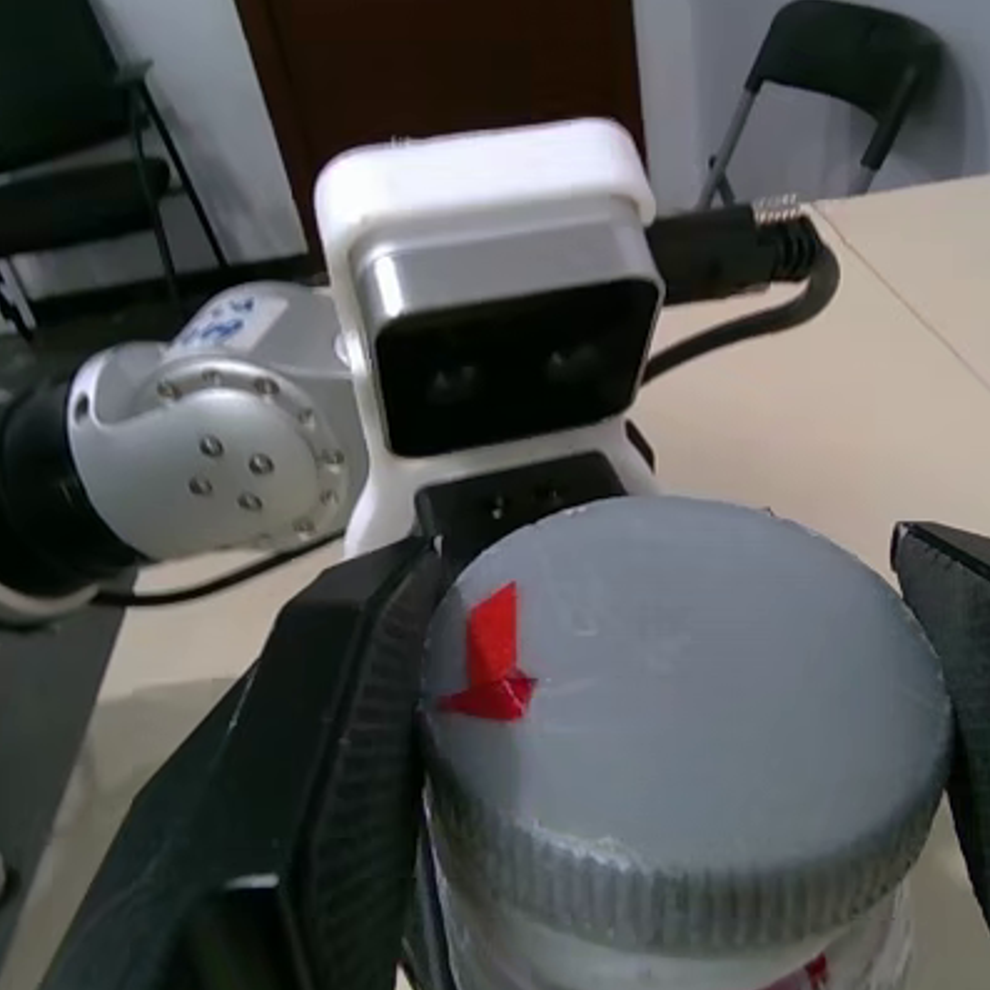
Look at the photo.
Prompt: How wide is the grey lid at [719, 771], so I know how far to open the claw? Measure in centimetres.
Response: 4.2 cm

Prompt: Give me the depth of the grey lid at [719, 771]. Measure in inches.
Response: 2.8 in

